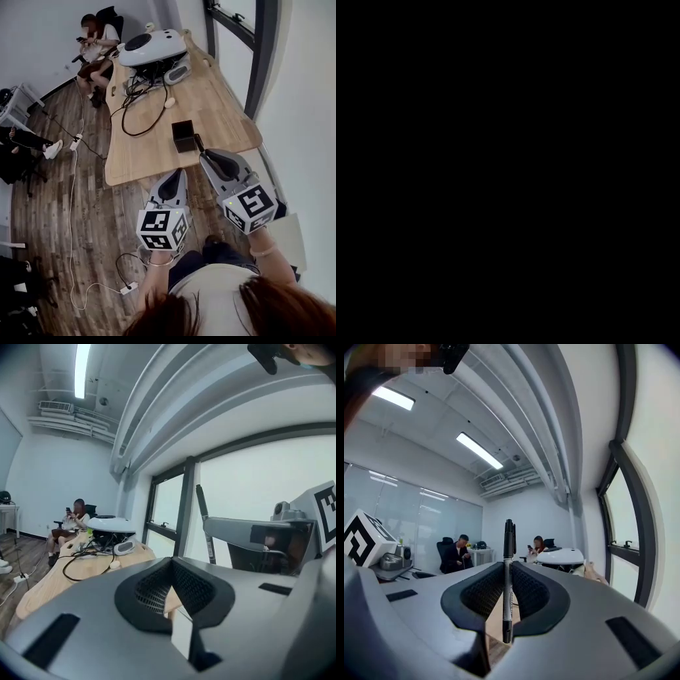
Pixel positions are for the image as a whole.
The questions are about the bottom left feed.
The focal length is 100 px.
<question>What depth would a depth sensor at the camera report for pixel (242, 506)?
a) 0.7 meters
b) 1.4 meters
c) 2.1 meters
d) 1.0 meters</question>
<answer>a</answer>
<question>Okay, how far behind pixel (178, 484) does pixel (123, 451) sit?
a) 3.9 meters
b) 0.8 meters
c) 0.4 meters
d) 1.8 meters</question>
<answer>b</answer>
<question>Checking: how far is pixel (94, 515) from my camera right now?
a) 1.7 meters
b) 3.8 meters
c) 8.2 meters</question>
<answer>a</answer>
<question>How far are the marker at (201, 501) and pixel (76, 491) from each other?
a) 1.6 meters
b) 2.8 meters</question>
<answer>b</answer>
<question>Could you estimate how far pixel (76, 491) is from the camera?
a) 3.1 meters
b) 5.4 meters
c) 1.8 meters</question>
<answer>c</answer>
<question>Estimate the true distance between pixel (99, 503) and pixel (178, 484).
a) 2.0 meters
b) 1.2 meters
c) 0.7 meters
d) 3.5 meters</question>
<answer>a</answer>
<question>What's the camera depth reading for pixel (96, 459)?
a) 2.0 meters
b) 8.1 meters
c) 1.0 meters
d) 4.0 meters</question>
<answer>a</answer>
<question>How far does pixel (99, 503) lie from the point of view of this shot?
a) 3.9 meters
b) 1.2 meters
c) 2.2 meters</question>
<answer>c</answer>
